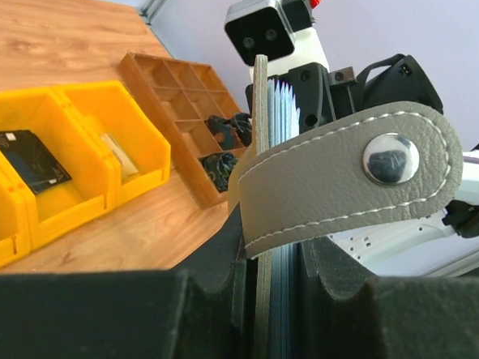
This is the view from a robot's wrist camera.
the yellow bin @ 56,131 offset left or right of the jaws: 310 millimetres to the left
the yellow bin @ 56,131 forward offset from the jaw tips along the approach axis: 254 millimetres
